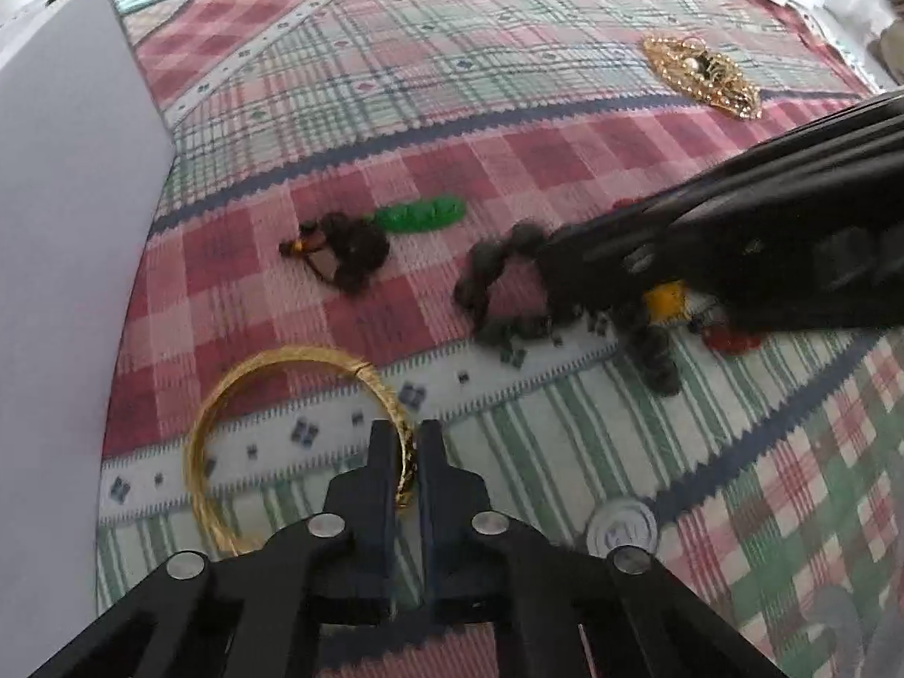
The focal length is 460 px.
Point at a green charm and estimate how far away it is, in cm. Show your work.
Position in the image: (440, 211)
Endpoints: (377, 224), (465, 208)
Apparent size = √((465 - 377)² + (224 - 208)²) = 89 px
Real size ≈ 3.1 cm
Distance from the camera = focal length × real size / apparent size = 460 × 3.1 / 89 = 16.0 cm
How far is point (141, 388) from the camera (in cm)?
13.1
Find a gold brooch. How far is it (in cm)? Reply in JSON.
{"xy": [695, 71], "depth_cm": 20.5}
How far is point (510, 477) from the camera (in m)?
0.117
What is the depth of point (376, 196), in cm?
16.4
